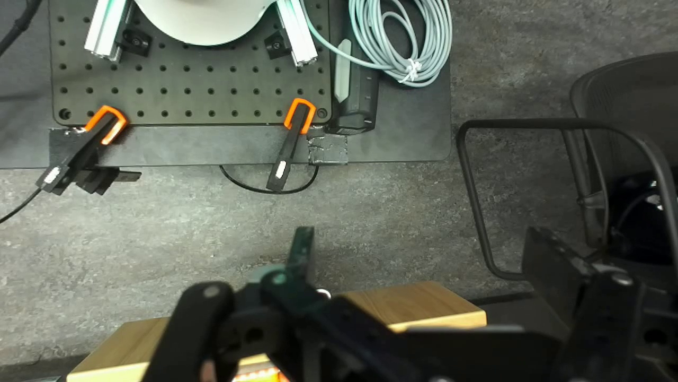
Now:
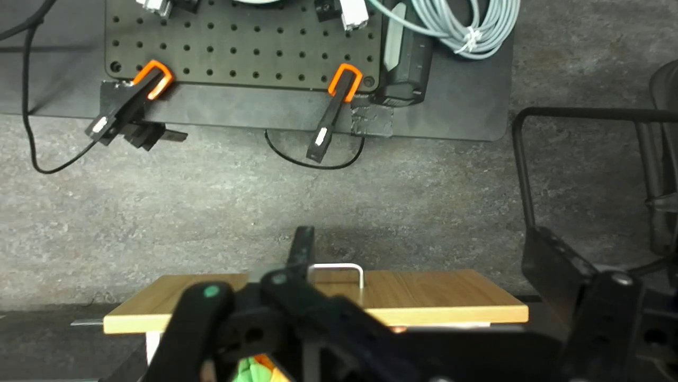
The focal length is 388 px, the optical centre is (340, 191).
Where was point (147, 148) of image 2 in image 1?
[100, 193]
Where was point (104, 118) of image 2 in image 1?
[56, 168]
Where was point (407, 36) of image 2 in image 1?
[354, 70]
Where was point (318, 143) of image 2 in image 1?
[278, 176]
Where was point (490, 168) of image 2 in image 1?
[439, 180]
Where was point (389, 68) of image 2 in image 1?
[340, 99]
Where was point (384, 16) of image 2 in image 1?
[332, 52]
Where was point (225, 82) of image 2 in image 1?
[181, 122]
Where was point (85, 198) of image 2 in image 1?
[25, 247]
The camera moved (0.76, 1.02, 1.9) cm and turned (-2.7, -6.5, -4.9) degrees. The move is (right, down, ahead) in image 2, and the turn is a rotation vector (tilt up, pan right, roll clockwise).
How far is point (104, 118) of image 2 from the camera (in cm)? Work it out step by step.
Same point in image 1: (56, 168)
Lens distortion: small
Without the rotation = (56, 168) rotated by (2.7, 6.5, 4.9) degrees = (121, 131)
Shift in x = 121 - 104 = 17 px
Pixels from centre = 121 - 340 = -219 px
Depth = (focal length · move right - pixels from centre · move ahead) / shift = (388 · 0.76 - (-219) · 1.9) / 17 = (294.88 - (-416.1)) / 17 = 710.98 / 17 = 41.8 cm
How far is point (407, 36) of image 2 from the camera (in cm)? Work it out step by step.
Same point in image 1: (354, 70)
Lens distortion: small
Without the rotation = (354, 70) rotated by (2.7, 6.5, 4.9) degrees = (410, 52)
Shift in y = 52 - 36 = 16 px
Pixels from centre = 52 - 191 = -139 px
Depth = (focal length · move down - pixels from centre · move ahead) / shift = (388 · 1.02 - (-139) · 1.9) / 16 = (395.76 - (-264.1)) / 16 = 659.86 / 16 = 41.2 cm
